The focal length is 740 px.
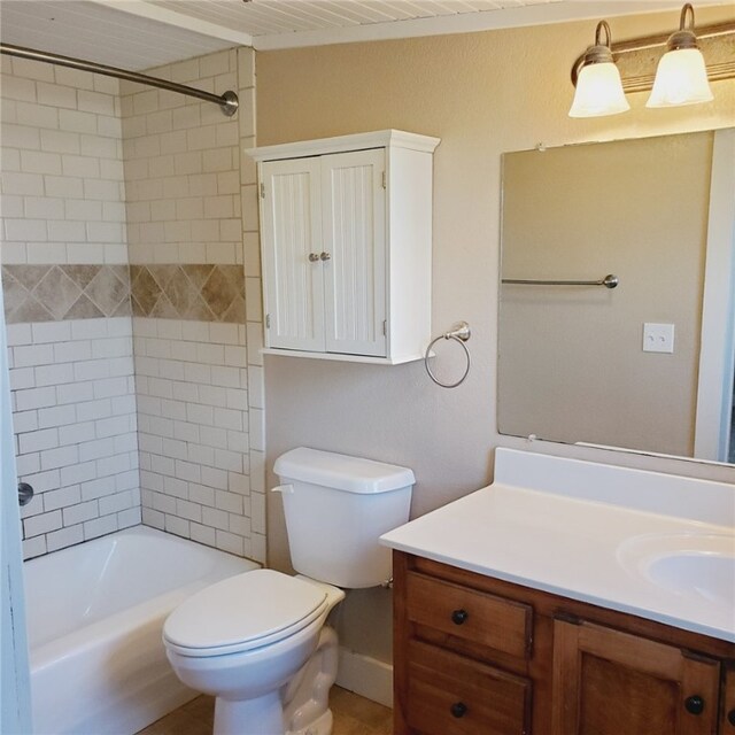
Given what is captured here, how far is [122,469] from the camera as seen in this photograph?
123 inches

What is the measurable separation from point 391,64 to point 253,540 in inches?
68.7

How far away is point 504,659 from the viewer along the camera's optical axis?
167 centimetres

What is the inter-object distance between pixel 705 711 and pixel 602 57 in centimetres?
145

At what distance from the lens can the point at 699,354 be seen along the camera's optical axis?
1820 millimetres

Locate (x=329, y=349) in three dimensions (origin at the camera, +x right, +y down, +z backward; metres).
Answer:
(-0.12, -0.05, -2.28)

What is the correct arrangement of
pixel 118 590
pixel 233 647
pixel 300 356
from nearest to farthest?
pixel 233 647, pixel 300 356, pixel 118 590

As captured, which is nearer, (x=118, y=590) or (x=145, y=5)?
(x=145, y=5)

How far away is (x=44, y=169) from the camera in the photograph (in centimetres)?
279

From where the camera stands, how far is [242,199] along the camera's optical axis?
265 centimetres

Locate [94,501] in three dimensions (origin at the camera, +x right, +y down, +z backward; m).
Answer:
(-1.12, 0.55, -3.03)

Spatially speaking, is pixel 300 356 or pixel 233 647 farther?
pixel 300 356

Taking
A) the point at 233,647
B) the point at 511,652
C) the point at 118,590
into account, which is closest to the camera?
the point at 511,652

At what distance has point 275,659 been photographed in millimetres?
2027

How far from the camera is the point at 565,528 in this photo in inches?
72.5

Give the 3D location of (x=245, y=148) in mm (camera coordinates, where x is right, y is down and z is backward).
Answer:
(-434, -777, -2615)

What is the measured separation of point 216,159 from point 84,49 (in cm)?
57

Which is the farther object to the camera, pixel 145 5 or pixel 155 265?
pixel 155 265

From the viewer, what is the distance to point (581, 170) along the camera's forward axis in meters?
1.95

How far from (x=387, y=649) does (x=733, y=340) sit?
1.52m

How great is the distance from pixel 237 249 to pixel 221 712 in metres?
1.54

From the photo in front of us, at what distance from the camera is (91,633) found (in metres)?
2.28

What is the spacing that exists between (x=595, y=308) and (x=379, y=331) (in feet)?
1.98
